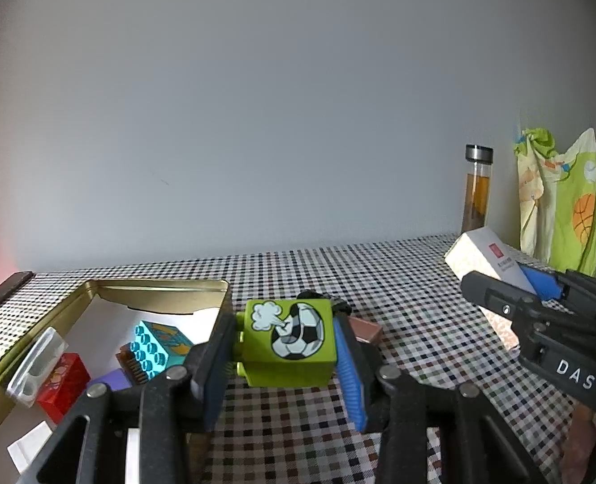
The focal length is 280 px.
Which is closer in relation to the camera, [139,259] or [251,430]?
[251,430]

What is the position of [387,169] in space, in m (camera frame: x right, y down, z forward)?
(0.172, -0.140, 0.491)

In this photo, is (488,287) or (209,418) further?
(488,287)

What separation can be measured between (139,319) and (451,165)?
0.632 m

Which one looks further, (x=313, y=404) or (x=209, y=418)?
(x=313, y=404)

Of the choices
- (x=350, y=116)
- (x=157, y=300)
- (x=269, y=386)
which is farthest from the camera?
(x=350, y=116)

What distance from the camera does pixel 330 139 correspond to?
0.453 metres

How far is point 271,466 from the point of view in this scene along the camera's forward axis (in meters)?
0.128

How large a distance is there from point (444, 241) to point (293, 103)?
0.409 meters

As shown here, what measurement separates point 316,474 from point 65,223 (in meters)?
0.568

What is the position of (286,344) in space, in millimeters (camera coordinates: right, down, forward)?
(-4, 40, 102)

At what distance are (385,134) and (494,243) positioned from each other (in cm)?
38.5

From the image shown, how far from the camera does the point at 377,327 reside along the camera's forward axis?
244 millimetres

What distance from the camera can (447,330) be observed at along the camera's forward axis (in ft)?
0.843

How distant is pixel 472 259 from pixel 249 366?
0.443 ft

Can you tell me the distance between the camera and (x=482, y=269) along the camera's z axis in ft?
0.438

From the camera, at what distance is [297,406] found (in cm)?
17.9

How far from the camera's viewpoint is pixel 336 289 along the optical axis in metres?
0.357

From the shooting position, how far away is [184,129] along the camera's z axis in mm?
399

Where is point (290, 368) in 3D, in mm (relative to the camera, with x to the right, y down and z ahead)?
(-3, 50, 100)

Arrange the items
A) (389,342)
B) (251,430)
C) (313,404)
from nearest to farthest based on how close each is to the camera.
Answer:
(251,430) → (313,404) → (389,342)

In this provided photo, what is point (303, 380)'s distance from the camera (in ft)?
0.356

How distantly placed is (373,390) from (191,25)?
536 mm
